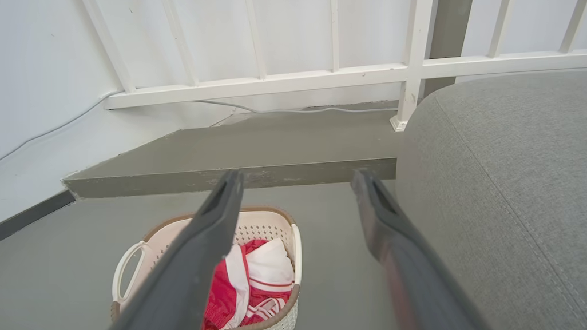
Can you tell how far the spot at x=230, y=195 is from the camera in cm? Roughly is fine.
Approximately 9 cm.
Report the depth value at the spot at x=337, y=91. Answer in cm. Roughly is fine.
It's 100 cm away.
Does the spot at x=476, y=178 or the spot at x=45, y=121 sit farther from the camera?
The spot at x=45, y=121 is deeper.
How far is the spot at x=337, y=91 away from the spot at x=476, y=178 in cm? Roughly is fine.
Close to 74 cm.
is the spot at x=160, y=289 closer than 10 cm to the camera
Yes
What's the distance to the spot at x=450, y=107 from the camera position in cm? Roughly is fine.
Somewhere near 41 cm.
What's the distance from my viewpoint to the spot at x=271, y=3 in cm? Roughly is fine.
The spot at x=271, y=3 sits about 86 cm away.
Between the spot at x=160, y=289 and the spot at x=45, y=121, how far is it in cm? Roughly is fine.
The distance is about 93 cm.
